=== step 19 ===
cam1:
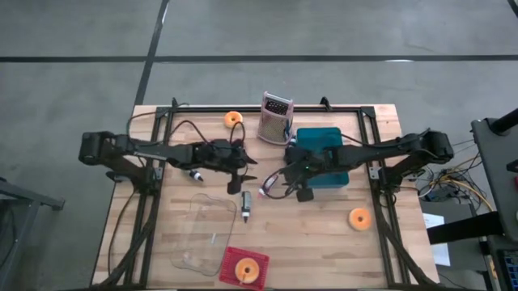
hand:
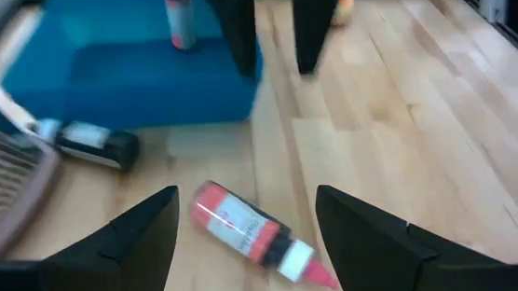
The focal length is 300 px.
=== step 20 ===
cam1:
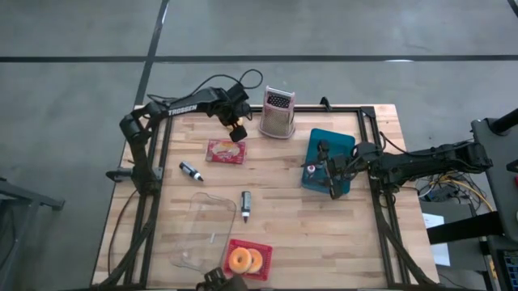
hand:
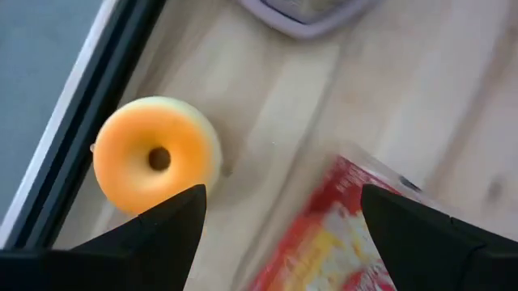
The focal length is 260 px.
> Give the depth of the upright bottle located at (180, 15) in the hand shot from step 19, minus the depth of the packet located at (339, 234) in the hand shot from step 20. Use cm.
19.5 centimeters
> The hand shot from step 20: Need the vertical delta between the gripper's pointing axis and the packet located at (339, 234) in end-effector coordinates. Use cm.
6.1 centimeters down
